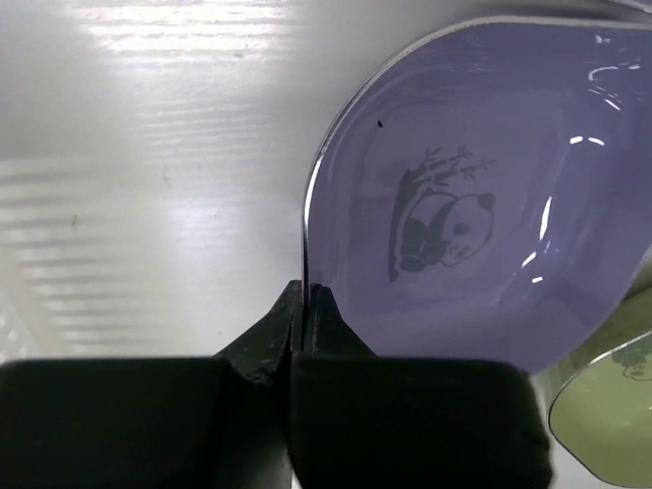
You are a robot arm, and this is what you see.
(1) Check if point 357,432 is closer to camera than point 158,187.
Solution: yep
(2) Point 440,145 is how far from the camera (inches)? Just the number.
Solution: 6.2
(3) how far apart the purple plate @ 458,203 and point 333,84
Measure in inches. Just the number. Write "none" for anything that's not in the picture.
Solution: 2.8
